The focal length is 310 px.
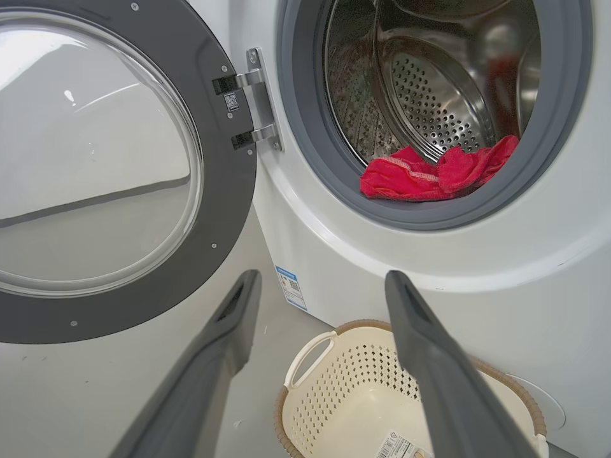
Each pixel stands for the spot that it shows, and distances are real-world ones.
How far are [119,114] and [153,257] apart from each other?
19.3 cm

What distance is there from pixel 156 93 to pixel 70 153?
0.12m

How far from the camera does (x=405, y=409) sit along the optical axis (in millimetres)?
478

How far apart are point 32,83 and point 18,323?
0.878ft

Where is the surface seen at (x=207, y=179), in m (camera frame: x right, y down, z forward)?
(-0.136, -0.070, 0.435)

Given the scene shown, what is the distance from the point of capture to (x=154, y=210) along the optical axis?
1.425ft

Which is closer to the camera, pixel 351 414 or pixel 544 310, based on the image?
pixel 544 310

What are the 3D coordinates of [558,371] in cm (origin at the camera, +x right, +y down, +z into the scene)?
(27.8, 15.7, 32.8)

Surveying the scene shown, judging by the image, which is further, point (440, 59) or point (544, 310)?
point (440, 59)

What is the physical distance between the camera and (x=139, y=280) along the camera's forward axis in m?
0.43

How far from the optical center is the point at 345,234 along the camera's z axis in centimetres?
48.0

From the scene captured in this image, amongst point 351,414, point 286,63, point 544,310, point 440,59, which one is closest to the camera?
point 544,310

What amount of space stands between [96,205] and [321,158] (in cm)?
30.0

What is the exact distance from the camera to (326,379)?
0.46 meters

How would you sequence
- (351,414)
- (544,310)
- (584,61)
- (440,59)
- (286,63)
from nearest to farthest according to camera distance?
(584,61), (544,310), (286,63), (351,414), (440,59)

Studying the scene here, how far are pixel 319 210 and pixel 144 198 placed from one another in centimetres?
25.2

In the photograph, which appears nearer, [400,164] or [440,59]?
[400,164]

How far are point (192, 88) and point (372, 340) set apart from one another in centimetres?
43.5

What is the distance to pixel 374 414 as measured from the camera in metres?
0.48

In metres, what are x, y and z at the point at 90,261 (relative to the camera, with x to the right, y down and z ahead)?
(-0.281, 0.043, 0.407)

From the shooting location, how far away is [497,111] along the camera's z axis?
559 millimetres

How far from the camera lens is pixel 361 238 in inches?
18.21

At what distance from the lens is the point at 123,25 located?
328 millimetres
